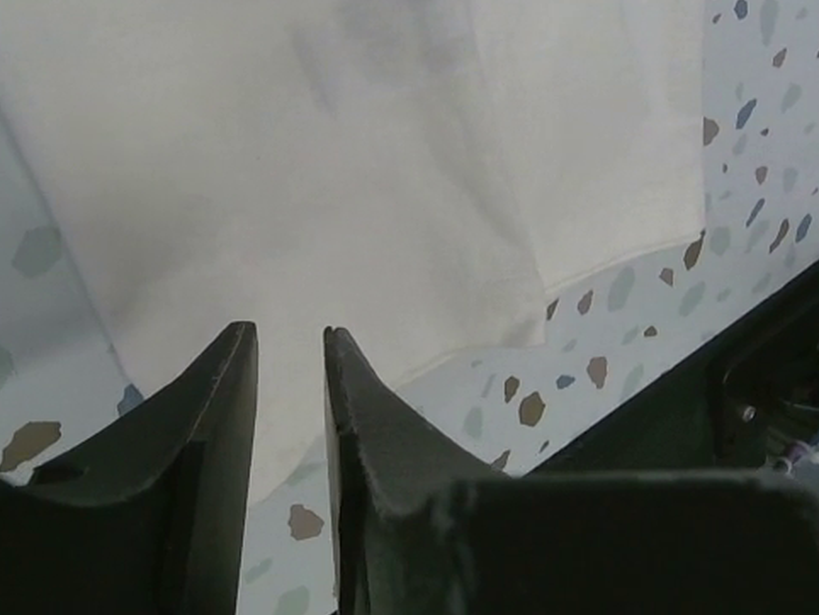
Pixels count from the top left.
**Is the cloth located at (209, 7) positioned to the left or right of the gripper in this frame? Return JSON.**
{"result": "left"}

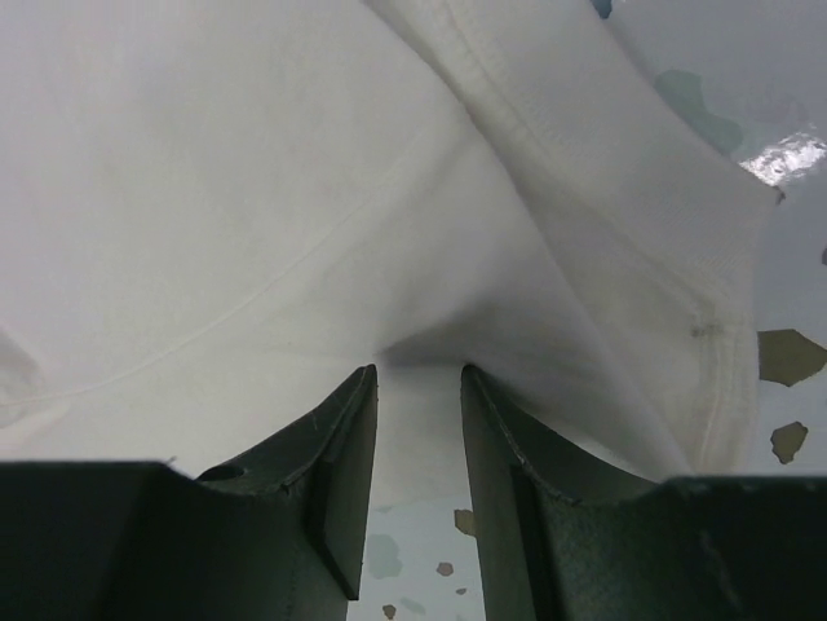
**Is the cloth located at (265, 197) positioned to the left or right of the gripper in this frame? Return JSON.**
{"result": "left"}

